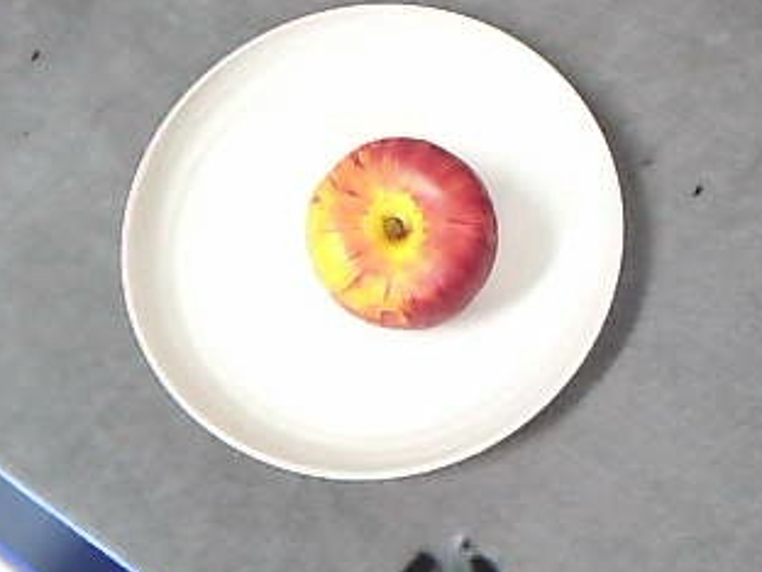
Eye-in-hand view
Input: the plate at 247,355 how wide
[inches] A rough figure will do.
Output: I'd put it at 8 inches.
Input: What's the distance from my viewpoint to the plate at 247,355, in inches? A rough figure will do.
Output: Somewhere near 17 inches.
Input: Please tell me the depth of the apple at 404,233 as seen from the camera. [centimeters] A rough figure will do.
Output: About 40 centimeters.
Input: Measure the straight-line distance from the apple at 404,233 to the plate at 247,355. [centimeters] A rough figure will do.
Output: They're about 9 centimeters apart.
